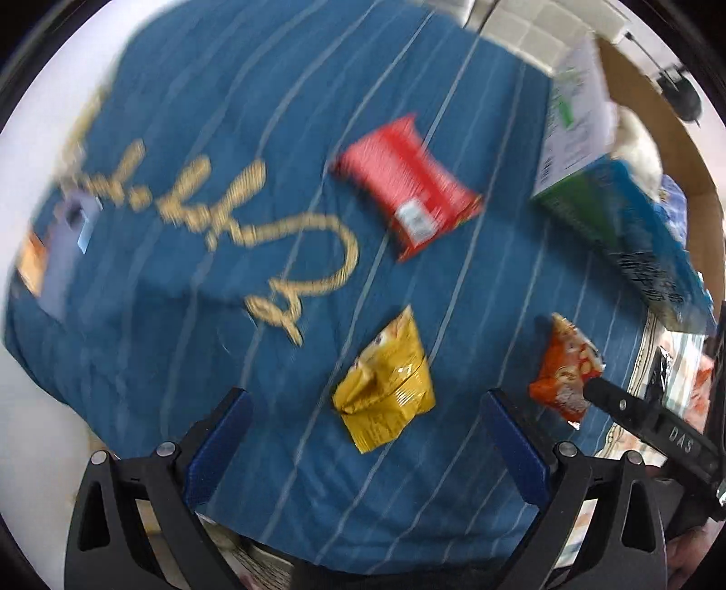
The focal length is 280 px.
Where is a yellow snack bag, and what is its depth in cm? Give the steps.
Position in the image: (386, 385)
Edges: (360, 353), (417, 413)
Size in the image = √((417 - 360)² + (413 - 353)²) = 83 px
True size ≈ 6.2 cm
Distance from the camera = focal length × true size / size in the image = 280 × 6.2 / 83 = 20.9 cm
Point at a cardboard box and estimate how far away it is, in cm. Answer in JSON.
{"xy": [586, 187], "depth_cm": 14.9}
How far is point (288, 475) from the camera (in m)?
0.211
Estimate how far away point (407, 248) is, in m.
0.203
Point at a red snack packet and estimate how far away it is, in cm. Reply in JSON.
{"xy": [422, 199], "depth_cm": 19.5}
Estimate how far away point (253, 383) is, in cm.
21.1
